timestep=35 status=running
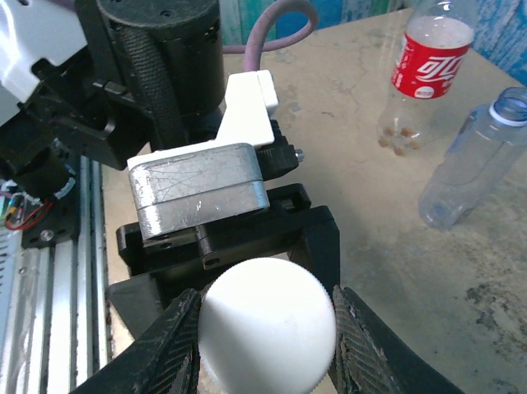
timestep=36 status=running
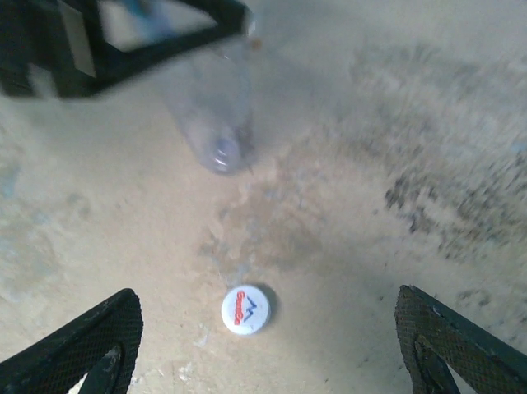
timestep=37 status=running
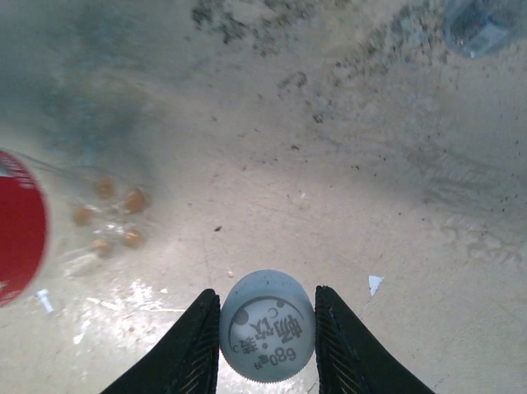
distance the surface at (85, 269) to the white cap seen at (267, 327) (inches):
7.8
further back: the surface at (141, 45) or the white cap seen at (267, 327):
surface at (141, 45)
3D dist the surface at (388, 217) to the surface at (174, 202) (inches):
5.9
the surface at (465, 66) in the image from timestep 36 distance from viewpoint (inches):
12.6
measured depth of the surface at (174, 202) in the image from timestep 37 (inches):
9.2
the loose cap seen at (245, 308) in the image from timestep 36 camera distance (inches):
8.3
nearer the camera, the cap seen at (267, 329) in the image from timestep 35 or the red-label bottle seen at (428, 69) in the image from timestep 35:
cap
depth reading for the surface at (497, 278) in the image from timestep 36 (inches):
8.7
